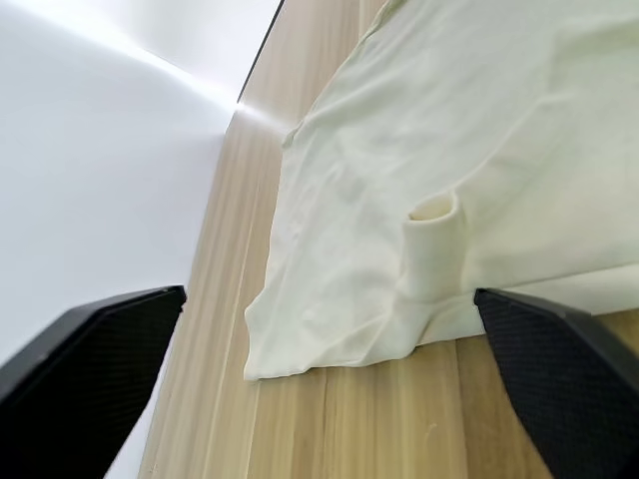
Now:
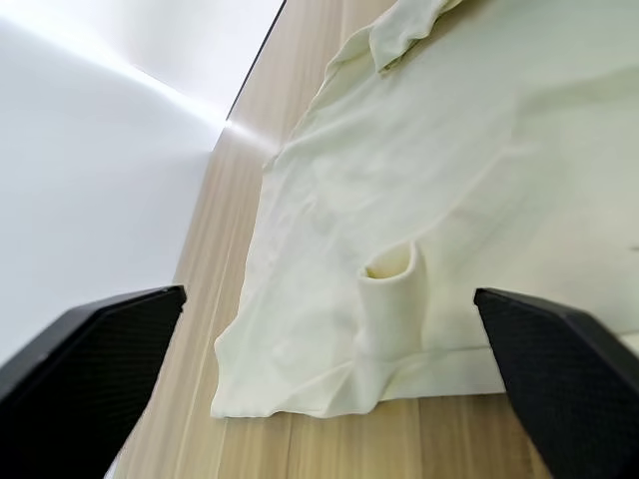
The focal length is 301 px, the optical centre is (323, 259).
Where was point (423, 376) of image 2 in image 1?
[463, 317]
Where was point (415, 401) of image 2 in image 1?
[453, 343]
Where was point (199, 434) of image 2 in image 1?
[231, 398]
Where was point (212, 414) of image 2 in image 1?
[245, 378]
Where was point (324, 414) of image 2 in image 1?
[361, 363]
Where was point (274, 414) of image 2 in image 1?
[309, 370]
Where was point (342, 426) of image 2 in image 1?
[378, 373]
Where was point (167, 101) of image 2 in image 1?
[179, 84]
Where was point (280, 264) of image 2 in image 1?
[306, 234]
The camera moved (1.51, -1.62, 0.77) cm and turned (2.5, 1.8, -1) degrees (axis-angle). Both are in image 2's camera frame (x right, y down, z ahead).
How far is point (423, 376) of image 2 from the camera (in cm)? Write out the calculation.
Match in image 1: (463, 317)
Lens distortion: small
Without the rotation = (463, 317) rotated by (-2.5, -1.8, 1) degrees = (452, 332)
Parallax in y = 332 - 376 = -44 px
Pixels from centre = 332 - 259 = 73 px
Depth = (focal length × move down - pixels from centre × move ahead) / parallax = (301 × (-1.62) - 73 × 0.77) / (-44) = (-487.62 - 56.21) / (-44) = -543.83 / (-44) = 12.4 cm
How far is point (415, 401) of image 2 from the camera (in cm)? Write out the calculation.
Match in image 1: (453, 343)
Lens distortion: small
Without the rotation = (453, 343) rotated by (-2.5, -1.8, 1) degrees = (442, 358)
Parallax in y = 358 - 401 = -43 px
Pixels from centre = 358 - 259 = 99 px
Depth = (focal length × move down - pixels from centre × move ahead) / parallax = (301 × (-1.62) - 99 × 0.77) / (-43) = (-487.62 - 76.23) / (-43) = -563.85 / (-43) = 13.1 cm
